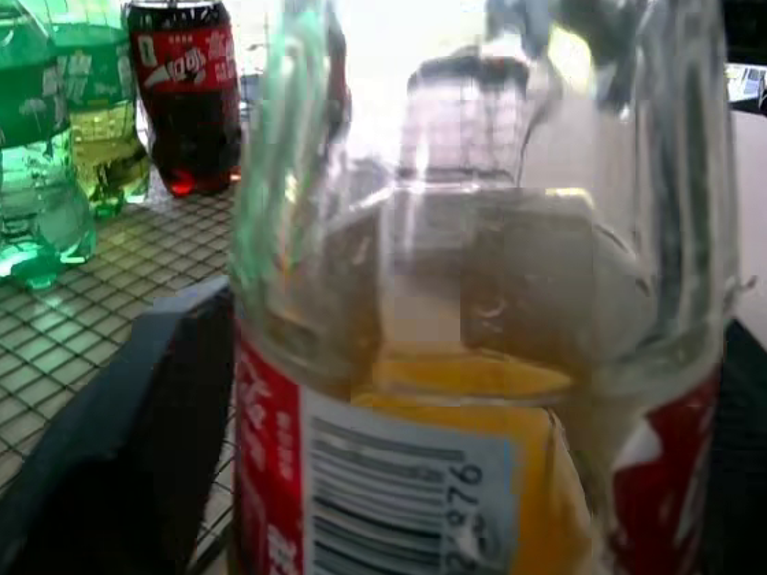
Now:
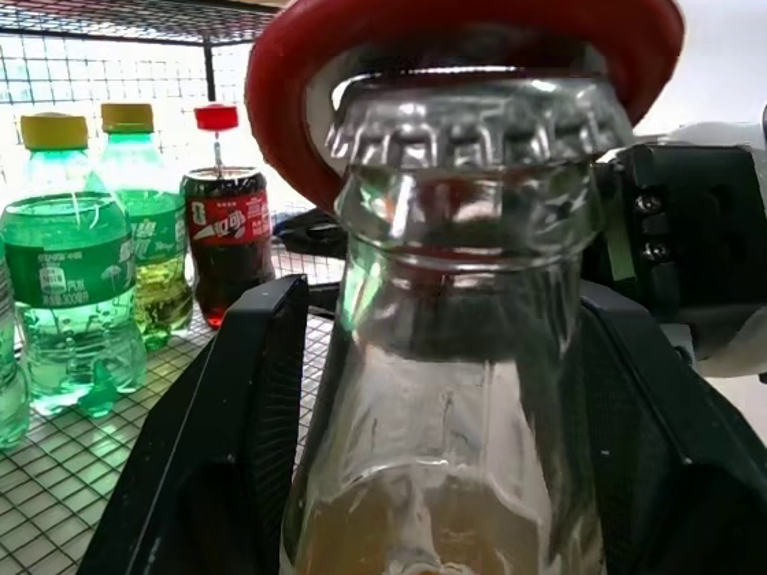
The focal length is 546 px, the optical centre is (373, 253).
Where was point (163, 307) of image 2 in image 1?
[112, 166]
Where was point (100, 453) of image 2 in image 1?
[43, 328]
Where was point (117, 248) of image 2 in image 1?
[37, 76]
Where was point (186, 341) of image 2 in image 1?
[145, 209]
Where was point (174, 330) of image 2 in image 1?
[129, 196]
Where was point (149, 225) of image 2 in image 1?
[84, 59]
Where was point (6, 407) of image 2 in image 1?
out of view
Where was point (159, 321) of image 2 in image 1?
[108, 182]
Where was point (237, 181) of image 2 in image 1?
[193, 11]
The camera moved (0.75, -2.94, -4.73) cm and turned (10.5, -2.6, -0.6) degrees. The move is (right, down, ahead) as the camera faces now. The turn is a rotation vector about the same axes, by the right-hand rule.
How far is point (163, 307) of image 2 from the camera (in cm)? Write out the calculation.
Match in image 1: (112, 166)
Lens distortion: small
Without the rotation = (112, 166) rotated by (-10.5, 2.6, 0.6) degrees = (145, 265)
Shift in y = 265 - 307 = -42 px
Pixels from centre = 265 - 253 = 12 px
Depth = (focal length * move down - pixels from centre * move ahead) / shift = (546 * (-2.94) - 12 * (-4.73)) / (-42) = (-1605.24 - (-56.76)) / (-42) = -1548.48 / (-42) = 36.9 cm
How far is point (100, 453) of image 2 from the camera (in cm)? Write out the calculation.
Match in image 1: (43, 328)
Lens distortion: small
Without the rotation = (43, 328) rotated by (-10.5, 2.6, 0.6) degrees = (62, 427)
Shift in x = 62 - 100 = -38 px
Pixels from centre = 62 - 373 = -311 px
Depth = (focal length * move right - pixels from centre * move ahead) / shift = (546 * 0.75 - (-311) * (-4.73)) / (-38) = (409.5 - 1471.03) / (-38) = -1061.53 / (-38) = 27.9 cm
